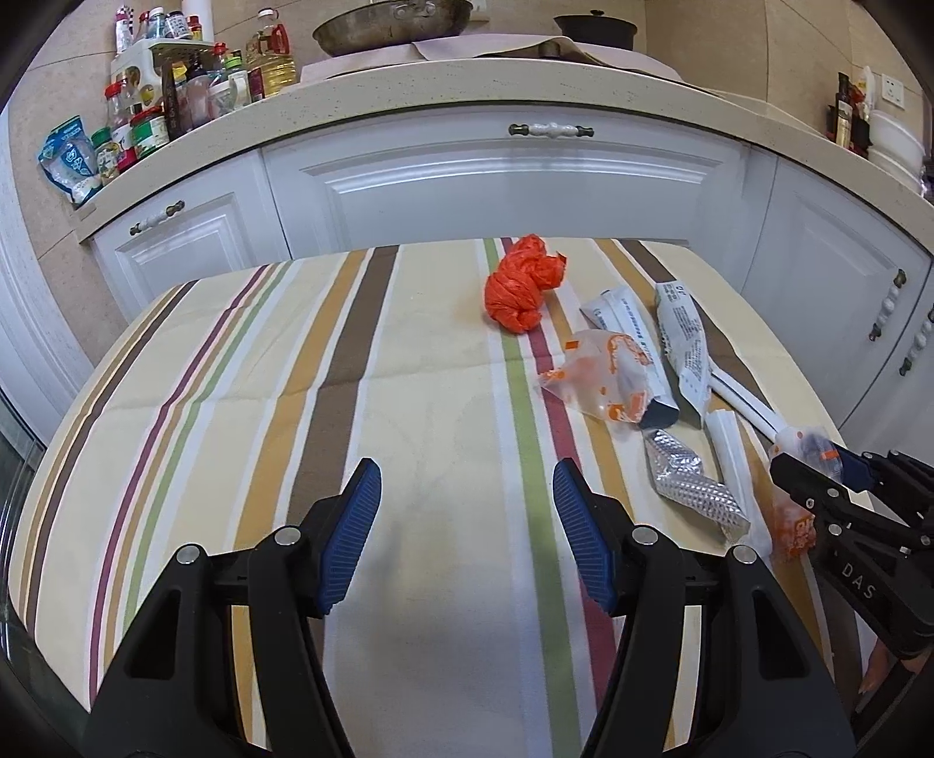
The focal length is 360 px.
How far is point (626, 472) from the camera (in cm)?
17.4
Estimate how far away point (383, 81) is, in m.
0.32
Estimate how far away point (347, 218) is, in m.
0.46
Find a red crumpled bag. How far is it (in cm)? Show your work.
Position in the image: (523, 285)
Opposite edges: (496, 266), (544, 299)
Size in the image = √((544 − 496)² + (299 − 266)²) = 58 px
Real size ≈ 4.2 cm
Depth = focal length × real size / size in the image = 360 × 4.2 / 58 = 26.1 cm
